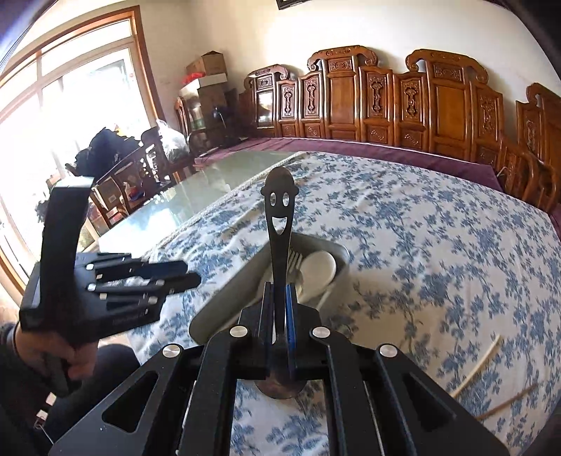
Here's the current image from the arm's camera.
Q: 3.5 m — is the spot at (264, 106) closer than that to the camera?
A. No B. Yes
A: B
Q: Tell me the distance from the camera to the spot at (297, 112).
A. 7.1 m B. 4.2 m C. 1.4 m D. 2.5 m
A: C
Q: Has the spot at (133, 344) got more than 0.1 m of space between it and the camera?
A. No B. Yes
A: B
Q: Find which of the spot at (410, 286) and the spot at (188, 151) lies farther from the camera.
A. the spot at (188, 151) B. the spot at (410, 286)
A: A
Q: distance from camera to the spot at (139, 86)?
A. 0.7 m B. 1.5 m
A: B
